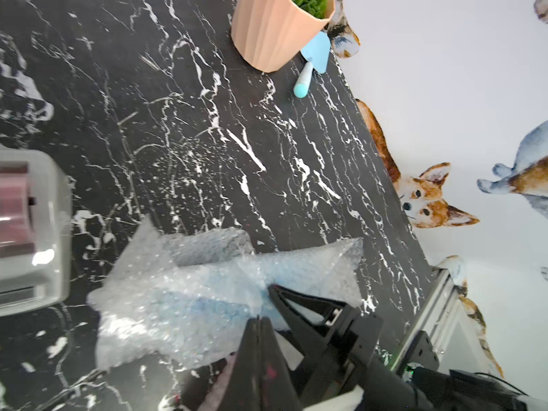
Is the camera more than 280 mm away from pixel <355, 25>?
=> Yes.
How much distance separates the camera from the grey tape dispenser at pixel <12, 235>? Measure in millimetres.
=> 150 mm.
I'd like the distance from the camera to pixel <246, 173>. Measure in millimetres.
=> 335 mm.
Does the gap between the lens and pixel <305, 148> exceed 200 mm?
=> Yes.
How long would a straight line from the grey tape dispenser at pixel <12, 235> to pixel <516, 215> be? Measure in millimetres.
=> 757 mm.
